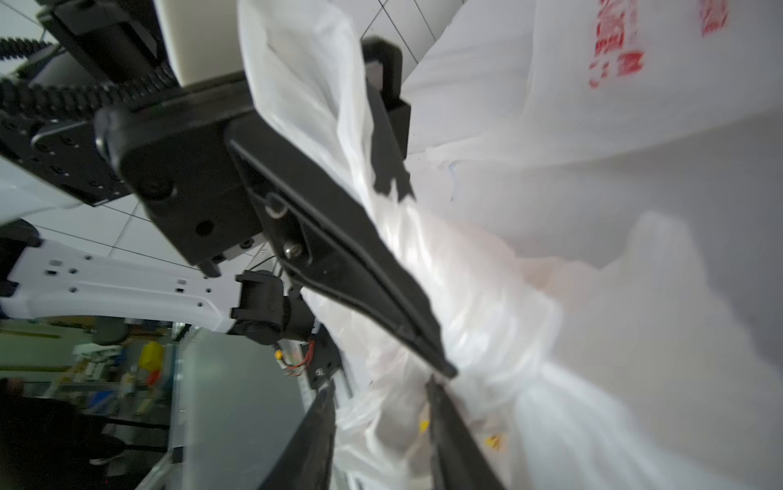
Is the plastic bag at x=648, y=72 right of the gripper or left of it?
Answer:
right
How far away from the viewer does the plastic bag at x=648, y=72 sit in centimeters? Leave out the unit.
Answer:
27.0
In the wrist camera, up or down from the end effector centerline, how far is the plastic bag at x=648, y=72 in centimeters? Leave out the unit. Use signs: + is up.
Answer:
10.9
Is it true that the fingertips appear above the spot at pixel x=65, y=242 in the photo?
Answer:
no
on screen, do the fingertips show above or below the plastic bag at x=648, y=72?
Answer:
below
